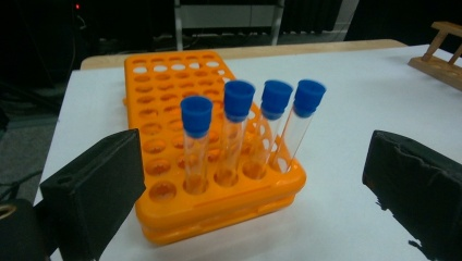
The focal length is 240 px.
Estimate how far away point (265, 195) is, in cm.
17.1
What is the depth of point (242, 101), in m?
0.121
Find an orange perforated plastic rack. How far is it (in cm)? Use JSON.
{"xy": [167, 76], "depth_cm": 28.0}
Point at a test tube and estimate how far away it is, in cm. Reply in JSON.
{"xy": [309, 91], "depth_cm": 13.5}
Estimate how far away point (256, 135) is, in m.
0.158
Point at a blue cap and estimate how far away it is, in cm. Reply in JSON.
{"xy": [196, 104], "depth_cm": 12.1}
